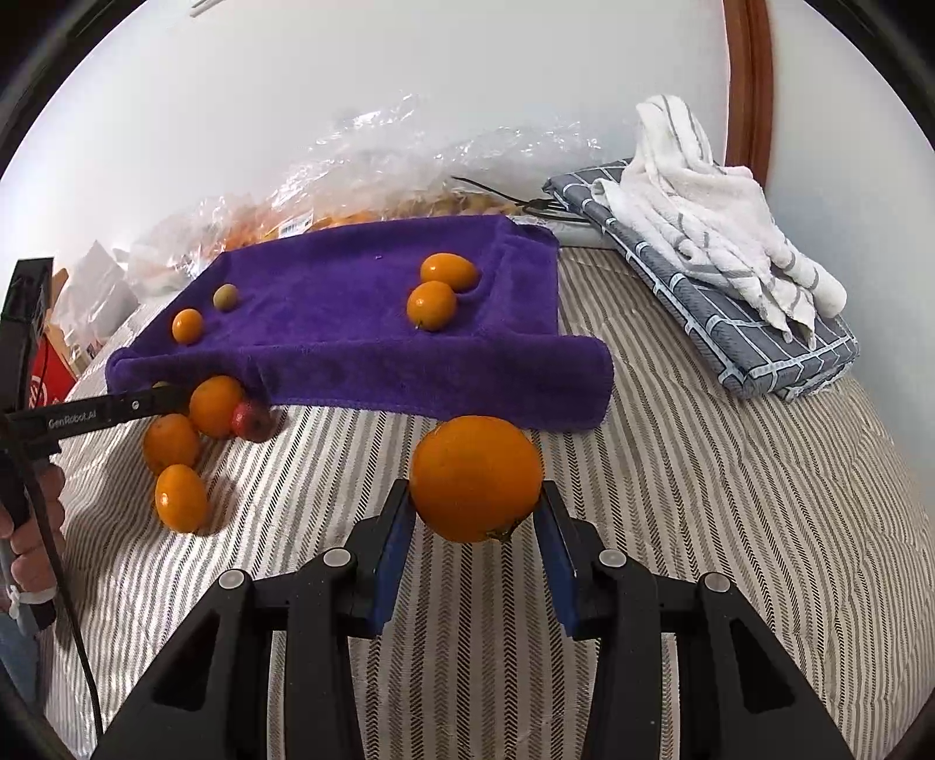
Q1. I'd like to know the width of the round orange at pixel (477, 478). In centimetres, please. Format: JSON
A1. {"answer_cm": 3.9}

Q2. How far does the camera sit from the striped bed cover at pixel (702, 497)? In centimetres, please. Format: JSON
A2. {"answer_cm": 13.9}

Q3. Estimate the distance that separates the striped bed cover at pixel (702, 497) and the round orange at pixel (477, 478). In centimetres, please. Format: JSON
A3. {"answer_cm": 11.7}

